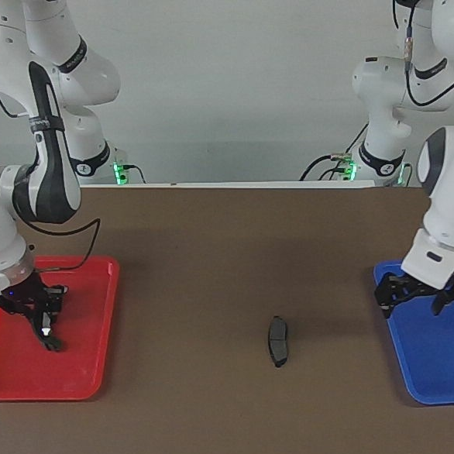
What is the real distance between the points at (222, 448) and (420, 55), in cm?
91.3
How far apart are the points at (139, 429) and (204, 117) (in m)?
1.287
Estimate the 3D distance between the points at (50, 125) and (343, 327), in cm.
67.8
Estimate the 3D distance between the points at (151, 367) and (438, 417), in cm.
55.8
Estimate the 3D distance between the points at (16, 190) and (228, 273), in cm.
47.8
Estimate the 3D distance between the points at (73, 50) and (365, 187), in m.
0.768
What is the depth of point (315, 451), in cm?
85.8
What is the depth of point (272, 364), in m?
0.955
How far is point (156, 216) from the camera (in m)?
1.178
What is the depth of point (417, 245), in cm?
68.3
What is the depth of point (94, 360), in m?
0.940
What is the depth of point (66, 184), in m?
0.787
